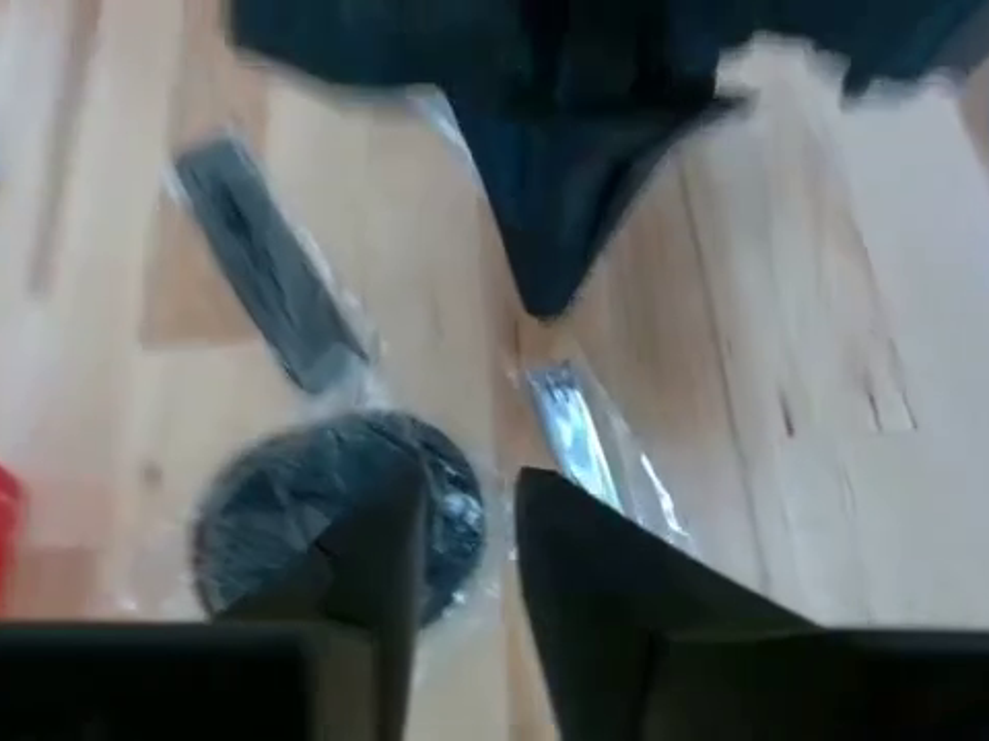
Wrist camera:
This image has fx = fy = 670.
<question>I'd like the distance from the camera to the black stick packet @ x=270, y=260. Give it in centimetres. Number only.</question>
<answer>25.9</answer>
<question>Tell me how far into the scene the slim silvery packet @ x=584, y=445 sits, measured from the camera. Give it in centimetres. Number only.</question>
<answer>21.9</answer>
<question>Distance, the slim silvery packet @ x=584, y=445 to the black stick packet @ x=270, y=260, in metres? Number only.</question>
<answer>0.136</answer>
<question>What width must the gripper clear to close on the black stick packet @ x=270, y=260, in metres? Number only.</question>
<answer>0.033</answer>
